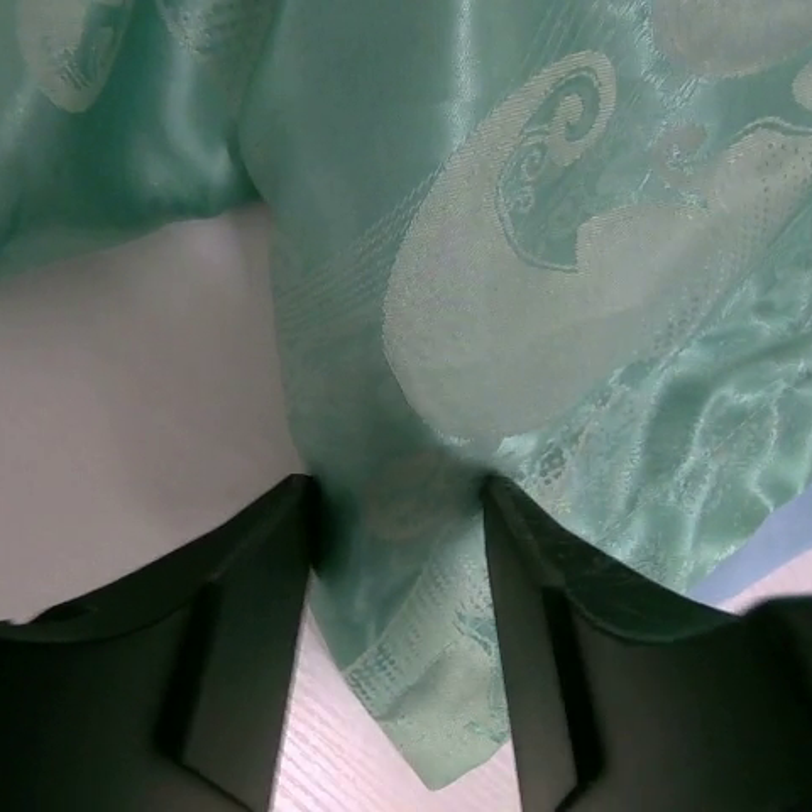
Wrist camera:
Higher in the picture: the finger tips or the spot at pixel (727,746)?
The finger tips are higher in the picture.
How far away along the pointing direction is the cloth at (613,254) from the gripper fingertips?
1.8 cm from the fingertips.
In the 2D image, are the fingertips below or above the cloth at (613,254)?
In the 2D image, the fingertips are below the cloth at (613,254).
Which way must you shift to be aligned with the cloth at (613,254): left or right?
Should be right.
